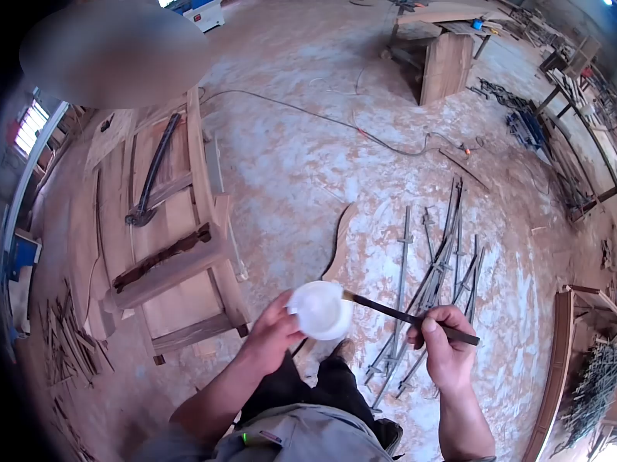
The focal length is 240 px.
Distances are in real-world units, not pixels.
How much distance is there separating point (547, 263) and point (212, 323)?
2.144 m

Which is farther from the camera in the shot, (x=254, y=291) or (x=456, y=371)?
(x=254, y=291)

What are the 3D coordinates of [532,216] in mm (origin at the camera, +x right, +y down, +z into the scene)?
(1730, -131, 1236)

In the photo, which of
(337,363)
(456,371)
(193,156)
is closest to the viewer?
(456,371)

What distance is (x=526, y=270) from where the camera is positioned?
1.122m

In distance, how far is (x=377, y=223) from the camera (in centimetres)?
137.9

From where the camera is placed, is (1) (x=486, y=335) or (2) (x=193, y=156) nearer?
(2) (x=193, y=156)

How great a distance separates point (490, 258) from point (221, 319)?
1569 mm

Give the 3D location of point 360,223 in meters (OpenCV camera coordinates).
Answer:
(0.306, -0.044, 1.385)

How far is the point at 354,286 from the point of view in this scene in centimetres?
129.3

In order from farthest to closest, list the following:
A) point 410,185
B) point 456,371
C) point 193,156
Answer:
1. point 410,185
2. point 193,156
3. point 456,371

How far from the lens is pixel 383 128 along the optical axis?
156.7 cm

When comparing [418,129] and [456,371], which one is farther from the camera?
[418,129]

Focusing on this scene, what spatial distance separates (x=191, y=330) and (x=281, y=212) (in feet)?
3.253

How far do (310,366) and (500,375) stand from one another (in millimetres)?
1275

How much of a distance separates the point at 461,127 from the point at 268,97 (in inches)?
64.64

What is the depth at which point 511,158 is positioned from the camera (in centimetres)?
144.1

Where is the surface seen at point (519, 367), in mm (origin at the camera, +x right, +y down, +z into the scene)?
(1393, 958, 917)

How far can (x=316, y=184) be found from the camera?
148.2 centimetres

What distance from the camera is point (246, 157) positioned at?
1.578 metres

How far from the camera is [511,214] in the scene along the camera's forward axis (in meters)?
1.290

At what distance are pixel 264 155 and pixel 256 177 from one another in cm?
16.5

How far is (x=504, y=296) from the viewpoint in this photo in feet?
3.715
